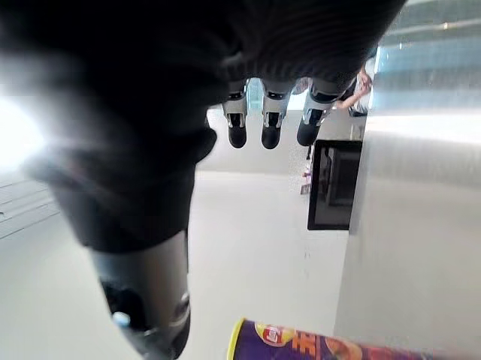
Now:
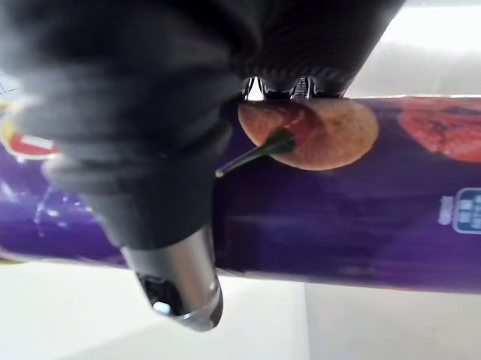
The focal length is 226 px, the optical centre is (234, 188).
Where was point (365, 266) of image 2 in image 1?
out of view
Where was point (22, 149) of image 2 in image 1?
out of view
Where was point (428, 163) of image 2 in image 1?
out of view
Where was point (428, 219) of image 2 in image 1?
out of view
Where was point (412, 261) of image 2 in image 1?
out of view
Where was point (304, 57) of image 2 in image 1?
on the gripper
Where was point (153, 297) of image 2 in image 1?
on the gripper
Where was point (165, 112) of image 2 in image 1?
on the gripper
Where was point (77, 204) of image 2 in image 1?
out of view
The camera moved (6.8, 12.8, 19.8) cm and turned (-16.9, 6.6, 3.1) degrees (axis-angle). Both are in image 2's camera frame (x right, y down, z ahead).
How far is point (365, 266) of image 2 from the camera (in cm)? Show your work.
Match in image 1: out of view, so can't triangulate
Depth ≈ 7.4 cm
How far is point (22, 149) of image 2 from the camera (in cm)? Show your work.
Match in image 1: out of view, so can't triangulate
Depth ≈ 8.8 cm
